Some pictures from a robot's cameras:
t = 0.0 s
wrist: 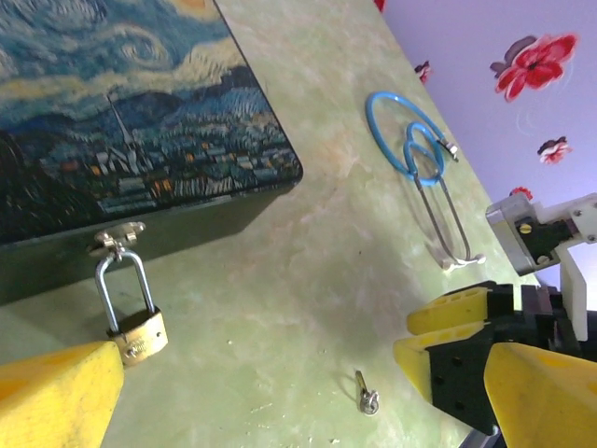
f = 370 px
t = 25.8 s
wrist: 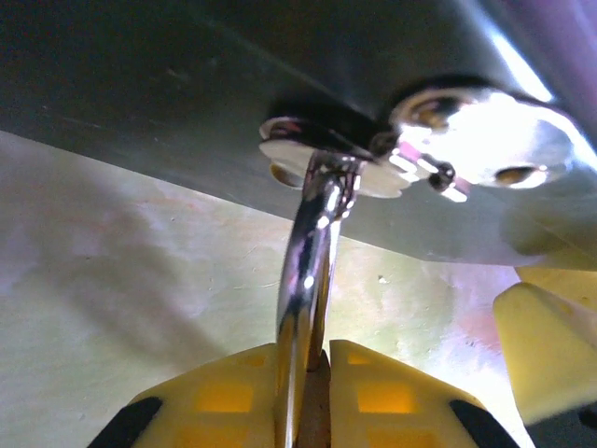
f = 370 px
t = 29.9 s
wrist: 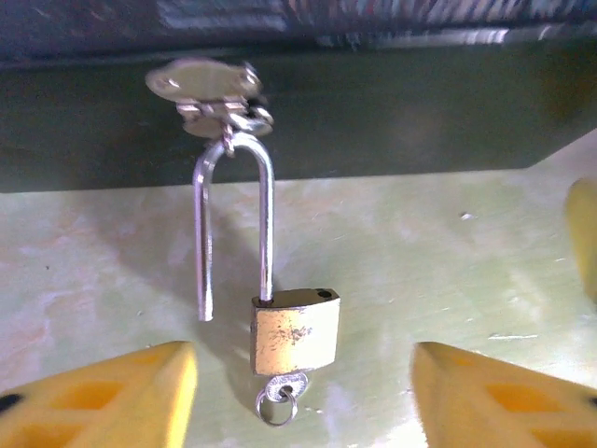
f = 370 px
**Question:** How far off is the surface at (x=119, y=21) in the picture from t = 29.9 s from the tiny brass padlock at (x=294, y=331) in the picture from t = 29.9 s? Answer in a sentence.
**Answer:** Taking depth into account, the tiny brass padlock at (x=294, y=331) in the picture from t = 29.9 s and the surface at (x=119, y=21) in the picture from t = 29.9 s are 9.6 cm apart.

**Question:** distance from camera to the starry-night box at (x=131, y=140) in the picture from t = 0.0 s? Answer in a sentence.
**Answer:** Looking through the camera, the starry-night box at (x=131, y=140) in the picture from t = 0.0 s is about 18.4 cm away.

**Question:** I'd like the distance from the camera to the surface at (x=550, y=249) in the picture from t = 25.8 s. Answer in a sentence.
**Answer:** The camera is separated from the surface at (x=550, y=249) in the picture from t = 25.8 s by 10.6 cm.

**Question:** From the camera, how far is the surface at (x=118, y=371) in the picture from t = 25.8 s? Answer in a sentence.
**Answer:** Relative to the camera, the surface at (x=118, y=371) in the picture from t = 25.8 s sits at a depth of 8.5 cm.

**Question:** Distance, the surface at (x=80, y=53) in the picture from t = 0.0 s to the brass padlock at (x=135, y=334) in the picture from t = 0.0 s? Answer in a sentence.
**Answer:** The surface at (x=80, y=53) in the picture from t = 0.0 s and the brass padlock at (x=135, y=334) in the picture from t = 0.0 s sit about 15.3 cm from each other.

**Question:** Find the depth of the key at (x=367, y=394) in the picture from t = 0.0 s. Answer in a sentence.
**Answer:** The camera sees the key at (x=367, y=394) in the picture from t = 0.0 s at a depth of 29.9 cm.

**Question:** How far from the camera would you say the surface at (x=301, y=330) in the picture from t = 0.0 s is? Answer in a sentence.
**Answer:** The distance between the lens and the surface at (x=301, y=330) in the picture from t = 0.0 s is 29.3 cm.

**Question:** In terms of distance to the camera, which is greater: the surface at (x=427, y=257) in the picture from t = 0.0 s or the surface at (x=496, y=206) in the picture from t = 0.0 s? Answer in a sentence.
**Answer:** Seen from the camera, of the surface at (x=427, y=257) in the picture from t = 0.0 s and the surface at (x=496, y=206) in the picture from t = 0.0 s the further one is the surface at (x=427, y=257) in the picture from t = 0.0 s.

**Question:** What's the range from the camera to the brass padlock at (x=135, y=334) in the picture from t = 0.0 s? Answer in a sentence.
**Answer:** Relative to the camera, the brass padlock at (x=135, y=334) in the picture from t = 0.0 s sits at a depth of 20.4 cm.

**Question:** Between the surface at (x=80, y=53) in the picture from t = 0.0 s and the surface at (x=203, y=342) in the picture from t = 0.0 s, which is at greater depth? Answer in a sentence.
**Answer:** Measured from the camera, the farther of the surface at (x=80, y=53) in the picture from t = 0.0 s and the surface at (x=203, y=342) in the picture from t = 0.0 s is the surface at (x=203, y=342) in the picture from t = 0.0 s.

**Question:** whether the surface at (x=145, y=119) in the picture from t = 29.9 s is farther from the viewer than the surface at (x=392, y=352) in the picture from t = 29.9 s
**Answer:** No.

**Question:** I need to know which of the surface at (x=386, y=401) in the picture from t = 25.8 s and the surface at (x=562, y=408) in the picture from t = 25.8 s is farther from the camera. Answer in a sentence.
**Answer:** Of the surface at (x=386, y=401) in the picture from t = 25.8 s and the surface at (x=562, y=408) in the picture from t = 25.8 s, the one sitting further away is the surface at (x=562, y=408) in the picture from t = 25.8 s.

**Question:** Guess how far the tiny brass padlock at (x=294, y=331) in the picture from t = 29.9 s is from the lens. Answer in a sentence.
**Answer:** In camera coordinates, the tiny brass padlock at (x=294, y=331) in the picture from t = 29.9 s has a depth of 12.1 cm.

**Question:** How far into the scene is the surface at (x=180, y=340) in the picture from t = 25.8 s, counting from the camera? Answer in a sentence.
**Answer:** The surface at (x=180, y=340) in the picture from t = 25.8 s has a depth from the camera of 9.5 cm.

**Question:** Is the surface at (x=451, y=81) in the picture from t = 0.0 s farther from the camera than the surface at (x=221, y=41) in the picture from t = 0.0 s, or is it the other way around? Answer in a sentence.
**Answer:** Of the pair the surface at (x=451, y=81) in the picture from t = 0.0 s and the surface at (x=221, y=41) in the picture from t = 0.0 s, the one farther out is the surface at (x=451, y=81) in the picture from t = 0.0 s.

